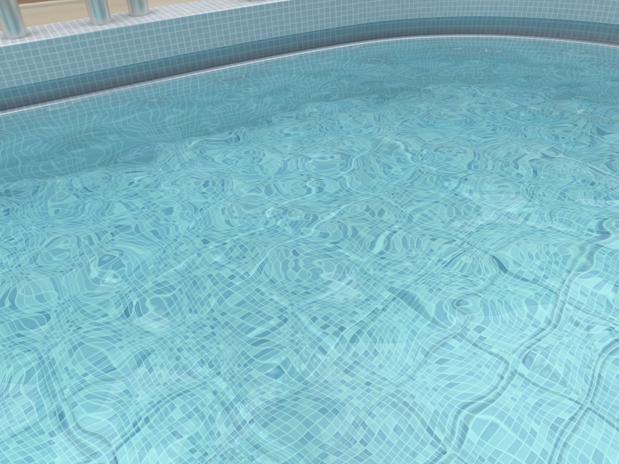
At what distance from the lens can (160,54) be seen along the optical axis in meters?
3.03

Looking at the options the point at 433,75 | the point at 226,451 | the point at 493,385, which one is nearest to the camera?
the point at 226,451

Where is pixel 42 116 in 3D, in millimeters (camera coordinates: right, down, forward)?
(-1373, -594, 2752)

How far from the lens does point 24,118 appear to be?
2.74 metres

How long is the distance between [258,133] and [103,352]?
4.41 ft

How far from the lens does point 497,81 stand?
2840 millimetres

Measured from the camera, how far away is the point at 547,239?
1.66 meters

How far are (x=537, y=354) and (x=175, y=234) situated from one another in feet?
3.77

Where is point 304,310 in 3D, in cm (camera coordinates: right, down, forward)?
(-1, 21, 145)

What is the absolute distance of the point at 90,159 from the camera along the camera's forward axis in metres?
2.29

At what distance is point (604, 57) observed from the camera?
3092 mm

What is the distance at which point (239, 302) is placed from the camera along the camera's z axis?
1.49m

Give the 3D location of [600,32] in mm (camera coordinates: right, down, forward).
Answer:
(1806, -1239, 3326)

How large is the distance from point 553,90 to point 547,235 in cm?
134

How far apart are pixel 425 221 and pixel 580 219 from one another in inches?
19.6

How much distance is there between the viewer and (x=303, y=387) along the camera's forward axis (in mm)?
1233

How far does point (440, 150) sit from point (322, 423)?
1.39 meters

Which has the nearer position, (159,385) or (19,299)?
(159,385)

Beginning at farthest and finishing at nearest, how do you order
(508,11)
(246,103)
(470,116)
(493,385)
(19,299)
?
1. (508,11)
2. (246,103)
3. (470,116)
4. (19,299)
5. (493,385)

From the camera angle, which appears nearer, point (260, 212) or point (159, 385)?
point (159, 385)

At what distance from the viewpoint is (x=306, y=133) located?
2407mm

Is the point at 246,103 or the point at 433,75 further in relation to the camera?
the point at 433,75

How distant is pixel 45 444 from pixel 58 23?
2.58 m
